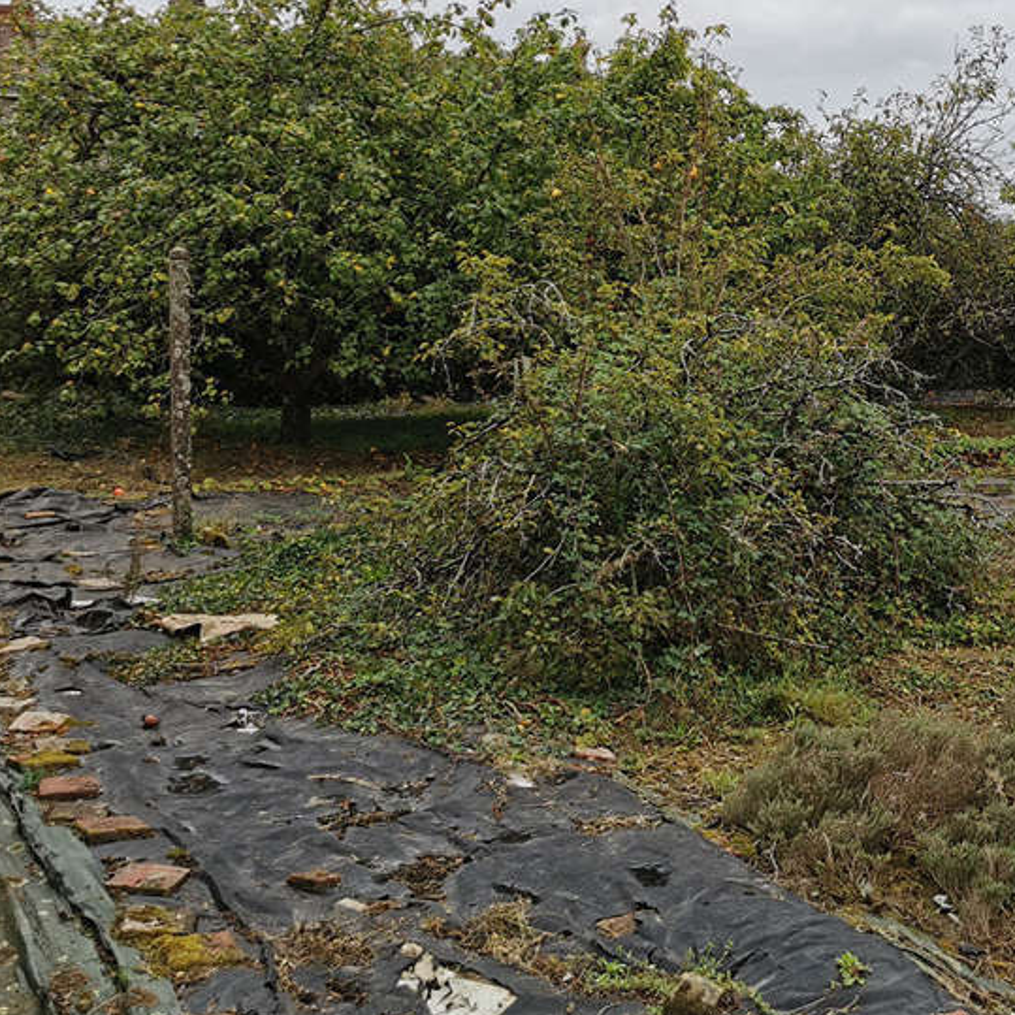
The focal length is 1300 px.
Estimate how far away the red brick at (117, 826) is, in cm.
382.8
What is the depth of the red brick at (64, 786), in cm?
412.1
